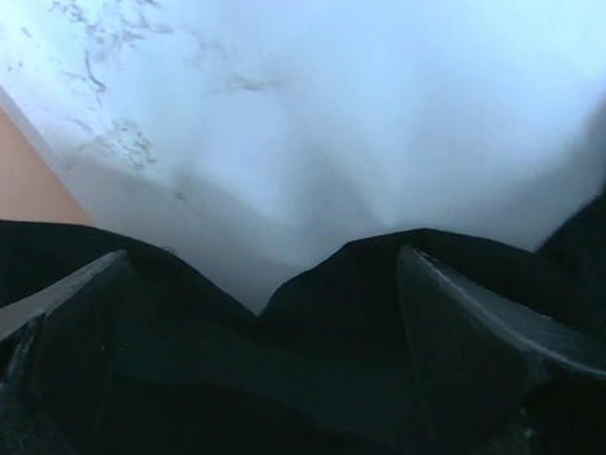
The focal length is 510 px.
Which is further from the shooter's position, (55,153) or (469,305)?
(55,153)

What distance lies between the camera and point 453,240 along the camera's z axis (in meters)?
0.143

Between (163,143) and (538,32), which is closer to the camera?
(538,32)

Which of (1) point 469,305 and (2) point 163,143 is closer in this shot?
(1) point 469,305

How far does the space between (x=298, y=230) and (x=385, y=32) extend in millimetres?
66

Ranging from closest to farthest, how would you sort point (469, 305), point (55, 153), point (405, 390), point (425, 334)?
point (469, 305)
point (425, 334)
point (405, 390)
point (55, 153)

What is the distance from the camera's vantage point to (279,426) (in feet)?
0.544

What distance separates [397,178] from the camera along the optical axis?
146 millimetres

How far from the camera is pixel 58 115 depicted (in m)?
0.178

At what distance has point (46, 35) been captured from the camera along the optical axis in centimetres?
16.6

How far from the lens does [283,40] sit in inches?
5.51

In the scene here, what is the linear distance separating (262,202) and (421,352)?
67 mm

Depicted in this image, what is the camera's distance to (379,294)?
155mm

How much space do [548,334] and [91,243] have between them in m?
0.135

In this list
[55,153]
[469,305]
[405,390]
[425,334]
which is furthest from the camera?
[55,153]

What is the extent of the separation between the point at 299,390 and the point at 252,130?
0.083m

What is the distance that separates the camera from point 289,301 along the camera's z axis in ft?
0.537

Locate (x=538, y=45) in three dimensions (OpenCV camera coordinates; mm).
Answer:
(56, -43, 121)

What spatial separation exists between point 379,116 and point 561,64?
0.149ft

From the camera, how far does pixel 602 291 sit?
0.122 m

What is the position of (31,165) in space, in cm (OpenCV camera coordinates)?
(-10.4, -2.4, 18.5)

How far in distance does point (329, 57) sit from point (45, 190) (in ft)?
0.393

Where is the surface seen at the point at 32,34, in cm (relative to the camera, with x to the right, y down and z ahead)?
(-9.6, -6.8, 16.7)
